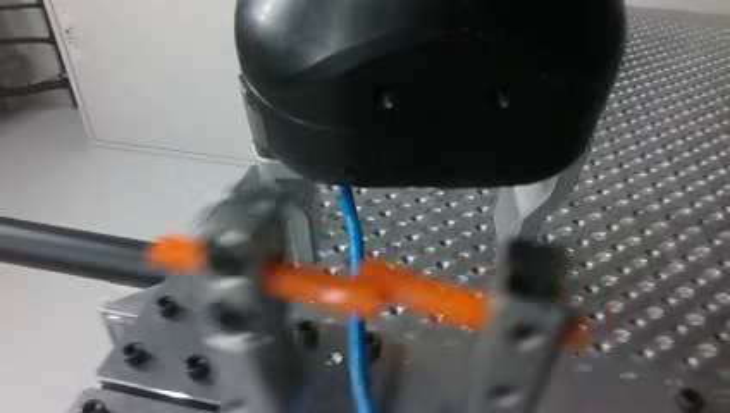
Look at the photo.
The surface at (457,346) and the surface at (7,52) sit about eighty-two inches from each other.
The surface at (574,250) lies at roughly twelve inches from the camera.
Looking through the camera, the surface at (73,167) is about sixty-four inches away.
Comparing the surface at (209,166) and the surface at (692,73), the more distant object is the surface at (209,166).
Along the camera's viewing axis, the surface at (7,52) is seventy inches out.
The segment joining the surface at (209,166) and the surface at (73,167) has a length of sixteen inches.
